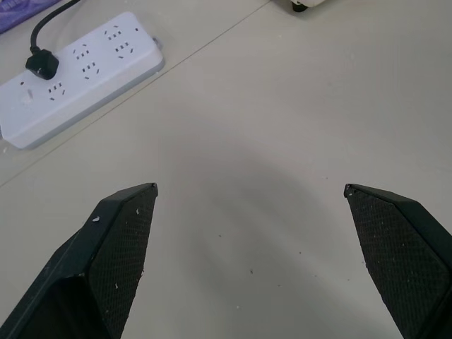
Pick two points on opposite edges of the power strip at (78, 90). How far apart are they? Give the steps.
Physical size ≈ 7.8 cm
Edges: (57, 54), (92, 112)
Size in pixels = sqrt((92 - 57)^2 + (112 - 54)^2) = 68 px
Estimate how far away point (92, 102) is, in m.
0.298
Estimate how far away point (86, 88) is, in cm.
28.3
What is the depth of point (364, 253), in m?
0.091
